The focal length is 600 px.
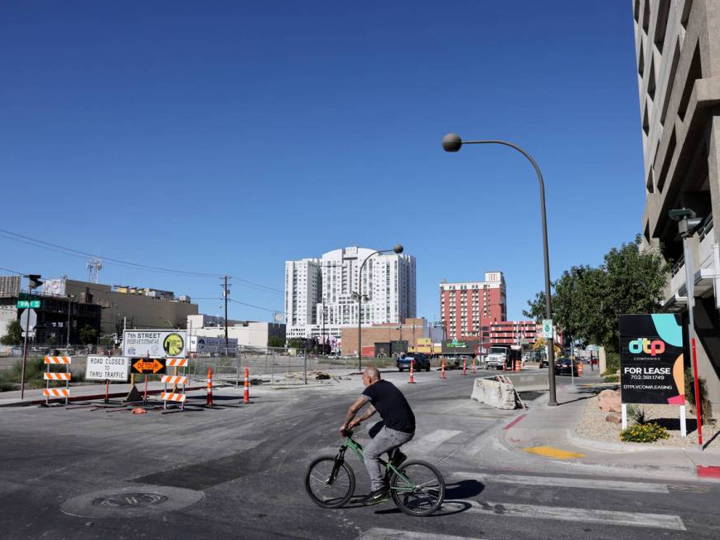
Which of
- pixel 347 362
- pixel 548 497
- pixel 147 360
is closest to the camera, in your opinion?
pixel 548 497

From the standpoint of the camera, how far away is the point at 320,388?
28.7 m

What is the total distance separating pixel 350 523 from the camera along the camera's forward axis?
22.1 ft

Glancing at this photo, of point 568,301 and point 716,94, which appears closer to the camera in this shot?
point 716,94

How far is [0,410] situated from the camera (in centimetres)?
1790

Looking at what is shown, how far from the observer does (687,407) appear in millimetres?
16936

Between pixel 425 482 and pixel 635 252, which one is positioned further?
pixel 635 252

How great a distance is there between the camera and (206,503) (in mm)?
7557

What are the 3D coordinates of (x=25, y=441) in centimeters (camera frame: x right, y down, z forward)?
(-673, 346, 1207)

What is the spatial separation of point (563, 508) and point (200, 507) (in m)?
4.45

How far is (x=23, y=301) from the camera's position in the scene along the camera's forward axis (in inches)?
855

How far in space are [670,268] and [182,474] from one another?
21.6m

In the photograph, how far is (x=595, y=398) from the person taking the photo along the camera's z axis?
70.8 ft

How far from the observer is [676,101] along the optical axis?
1676cm

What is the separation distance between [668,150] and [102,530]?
19.5 m

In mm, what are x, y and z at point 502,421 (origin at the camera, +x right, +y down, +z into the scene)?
(3936, 4200, 16645)

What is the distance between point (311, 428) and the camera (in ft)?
48.3

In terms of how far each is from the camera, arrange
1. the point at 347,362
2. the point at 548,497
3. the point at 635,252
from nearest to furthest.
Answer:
the point at 548,497
the point at 635,252
the point at 347,362

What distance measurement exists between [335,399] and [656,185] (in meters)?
15.3

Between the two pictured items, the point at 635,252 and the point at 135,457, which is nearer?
the point at 135,457

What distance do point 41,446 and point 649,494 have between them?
10.6m

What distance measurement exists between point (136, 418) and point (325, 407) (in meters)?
5.98

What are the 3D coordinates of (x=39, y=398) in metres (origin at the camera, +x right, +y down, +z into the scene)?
(-10.99, 4.42, 20.57)
